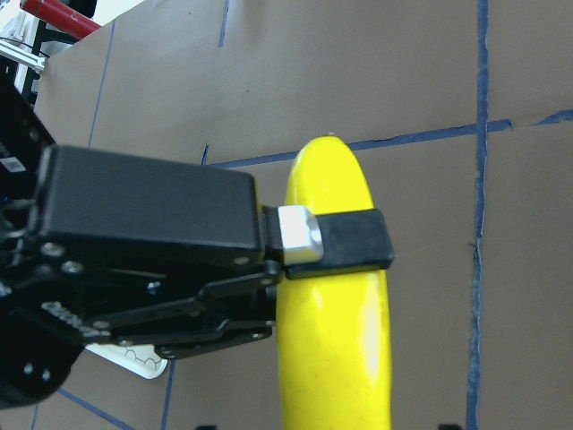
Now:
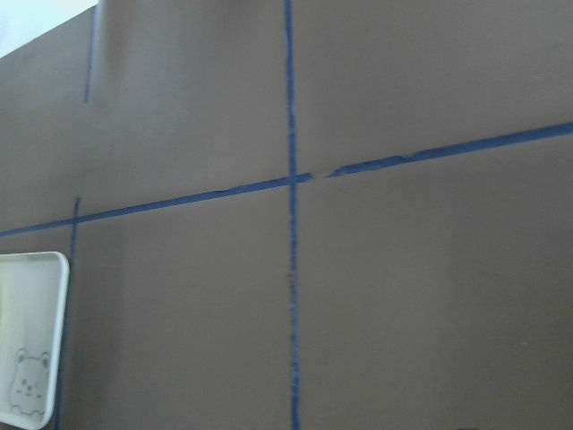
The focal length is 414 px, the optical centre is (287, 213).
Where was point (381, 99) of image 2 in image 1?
out of view
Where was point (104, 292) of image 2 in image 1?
hidden
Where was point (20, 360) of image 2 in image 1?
hidden
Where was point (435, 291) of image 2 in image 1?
out of view
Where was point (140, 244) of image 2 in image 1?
hidden
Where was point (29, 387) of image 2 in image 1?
hidden
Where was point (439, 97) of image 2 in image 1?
out of view
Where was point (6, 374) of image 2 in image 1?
hidden
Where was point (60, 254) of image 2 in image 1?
hidden
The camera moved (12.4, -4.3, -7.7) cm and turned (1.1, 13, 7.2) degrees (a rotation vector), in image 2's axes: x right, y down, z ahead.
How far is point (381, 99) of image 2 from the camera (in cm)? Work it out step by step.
Match in image 1: out of view, so can't triangulate
Depth by eye: about 43.0 cm
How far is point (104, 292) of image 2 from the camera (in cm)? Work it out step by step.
Match in image 1: hidden, so can't triangulate
Depth by eye: about 59.4 cm
